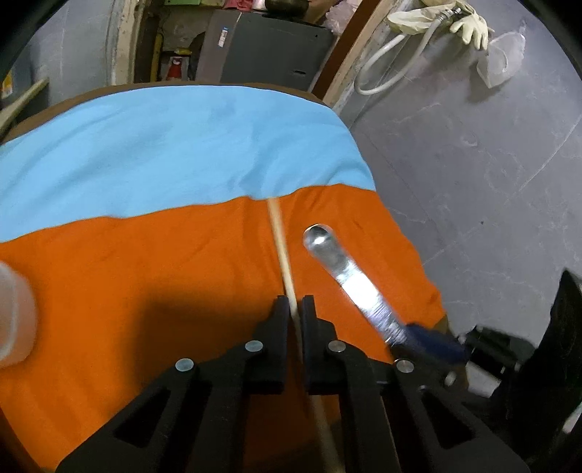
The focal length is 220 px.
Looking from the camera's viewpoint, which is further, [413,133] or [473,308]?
[413,133]

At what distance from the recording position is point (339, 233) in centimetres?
17.6

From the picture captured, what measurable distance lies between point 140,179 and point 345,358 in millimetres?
161

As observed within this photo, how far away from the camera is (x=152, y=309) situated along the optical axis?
3.78 inches

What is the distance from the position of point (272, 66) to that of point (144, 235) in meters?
1.045

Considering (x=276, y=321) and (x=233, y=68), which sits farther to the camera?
(x=233, y=68)

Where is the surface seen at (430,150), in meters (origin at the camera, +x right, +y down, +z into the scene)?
(0.435, -0.298, 0.557)

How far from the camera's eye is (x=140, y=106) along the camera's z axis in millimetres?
137

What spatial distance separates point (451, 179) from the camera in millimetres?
524

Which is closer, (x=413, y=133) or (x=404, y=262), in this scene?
(x=404, y=262)

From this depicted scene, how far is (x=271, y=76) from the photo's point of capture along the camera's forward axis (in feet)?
2.714

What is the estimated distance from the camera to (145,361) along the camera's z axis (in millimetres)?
81

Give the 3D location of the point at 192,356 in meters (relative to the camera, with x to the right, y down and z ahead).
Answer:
(-0.049, 0.055, 0.093)

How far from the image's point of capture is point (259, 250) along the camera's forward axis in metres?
0.138

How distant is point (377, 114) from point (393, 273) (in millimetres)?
761

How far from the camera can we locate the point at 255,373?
0.225 feet

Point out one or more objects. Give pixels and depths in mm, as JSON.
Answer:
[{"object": "wooden chopstick", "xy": [281, 247], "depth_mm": 147}, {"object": "spoon", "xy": [338, 265], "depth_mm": 156}, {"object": "grey floor", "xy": [473, 182], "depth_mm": 462}]

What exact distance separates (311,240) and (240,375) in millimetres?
111
